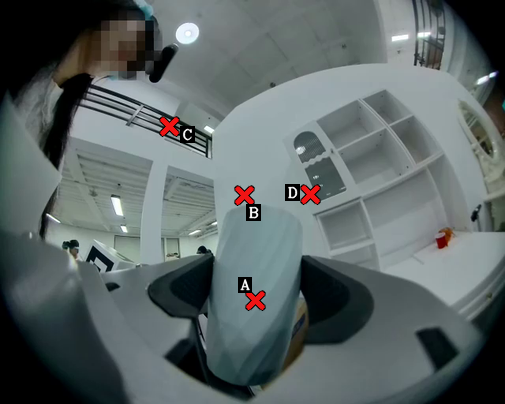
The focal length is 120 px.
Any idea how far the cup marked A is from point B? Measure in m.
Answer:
1.39 m.
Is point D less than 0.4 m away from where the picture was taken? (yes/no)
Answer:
No.
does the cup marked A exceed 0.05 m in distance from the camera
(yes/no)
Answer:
Yes.
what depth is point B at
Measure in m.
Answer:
1.44 m.
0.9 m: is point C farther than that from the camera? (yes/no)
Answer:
Yes.
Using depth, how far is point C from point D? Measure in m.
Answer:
2.75 m.
